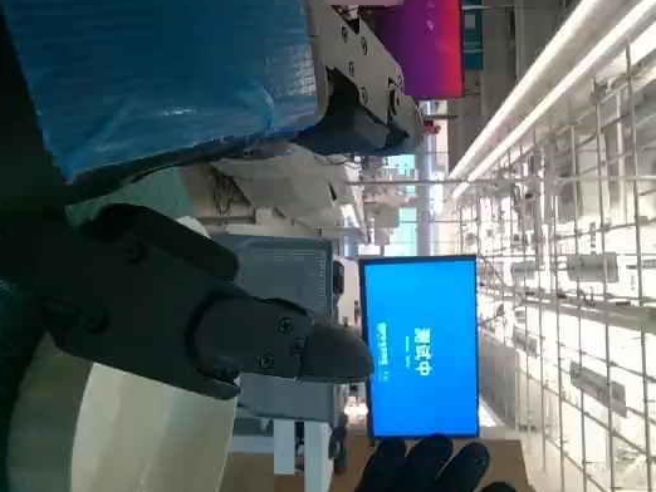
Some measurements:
Comparing how far the point at (x=380, y=288) and the point at (x=93, y=418) are from the camera, the farther is the point at (x=380, y=288).
Ranking the point at (x=451, y=397) and the point at (x=79, y=488) by depth, the farther comes out as the point at (x=451, y=397).
Between the point at (x=45, y=468) and the plate at (x=96, y=449), the one more in the foreground is the point at (x=45, y=468).
Between the point at (x=406, y=62) and the point at (x=155, y=451), the one closer to the camera is the point at (x=155, y=451).
The plate at (x=96, y=449) and the point at (x=93, y=418) sit about 2 centimetres from each other.
The estimated distance from the point at (x=155, y=451) to the point at (x=45, y=468) is 20 centimetres.
